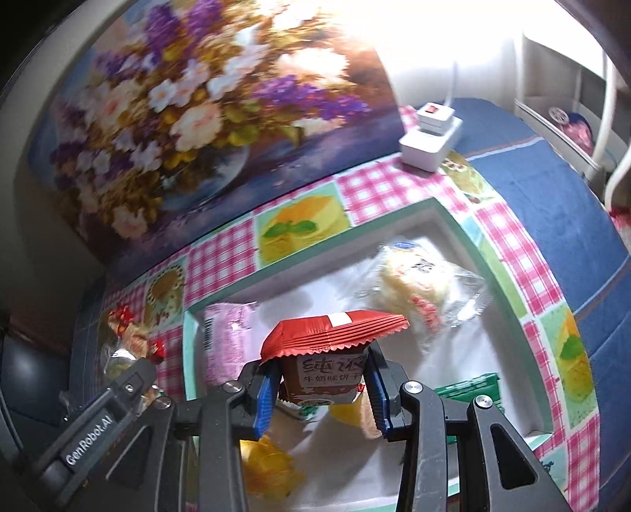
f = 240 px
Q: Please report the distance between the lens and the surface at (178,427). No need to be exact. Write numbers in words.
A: Six centimetres.
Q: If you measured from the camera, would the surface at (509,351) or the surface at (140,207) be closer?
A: The surface at (509,351).
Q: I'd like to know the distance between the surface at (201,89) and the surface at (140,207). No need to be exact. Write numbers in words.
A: Twenty centimetres.
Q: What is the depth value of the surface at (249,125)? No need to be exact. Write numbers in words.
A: Twenty-four centimetres.
